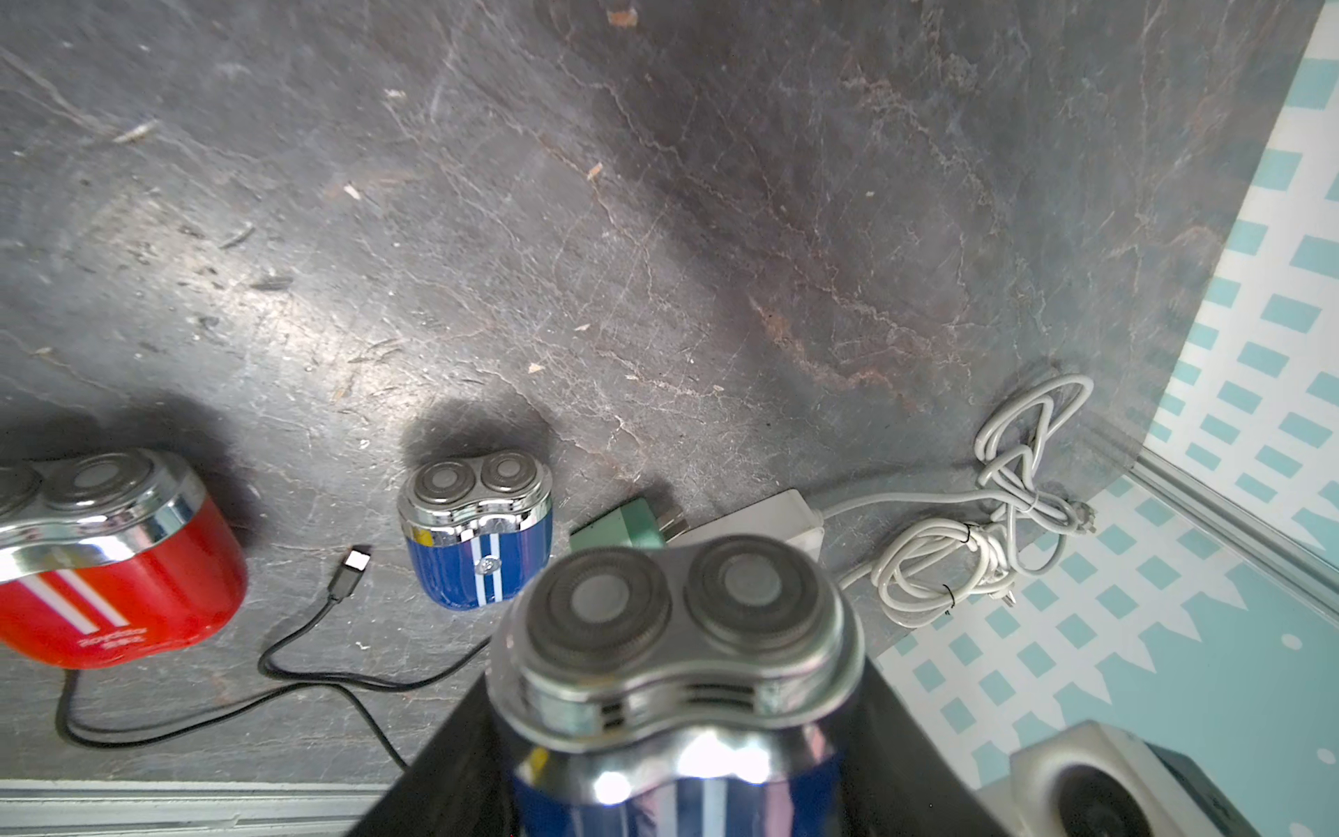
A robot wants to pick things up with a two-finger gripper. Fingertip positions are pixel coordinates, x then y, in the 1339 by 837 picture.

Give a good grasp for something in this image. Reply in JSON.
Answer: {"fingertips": [[266, 610], [341, 621]]}

